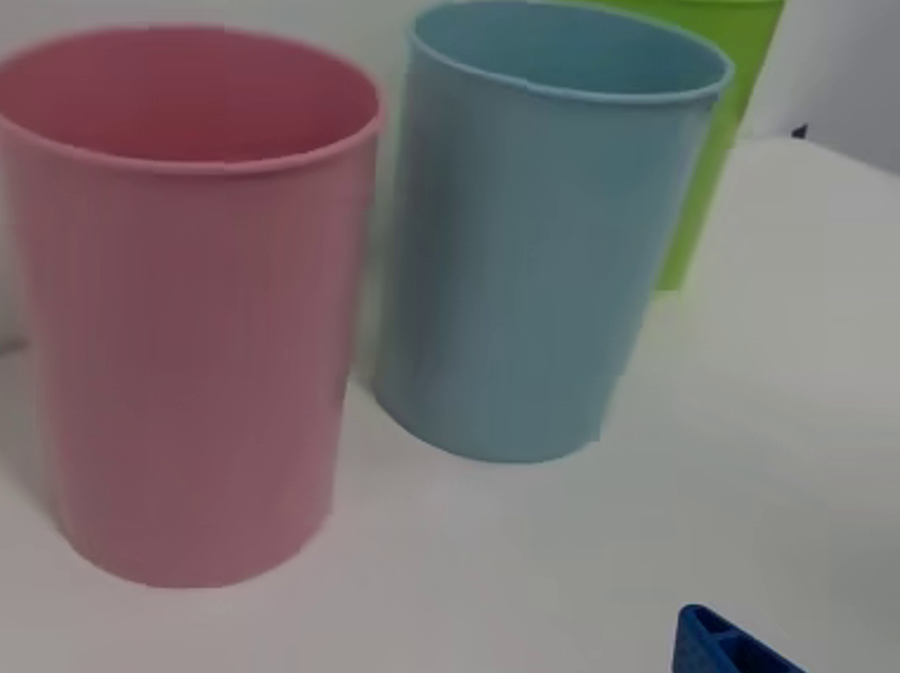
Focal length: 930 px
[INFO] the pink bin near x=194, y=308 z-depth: 35.6 centimeters.
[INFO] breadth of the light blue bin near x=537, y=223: 15.1 centimeters.
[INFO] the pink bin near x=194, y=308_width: 14.2 centimeters.
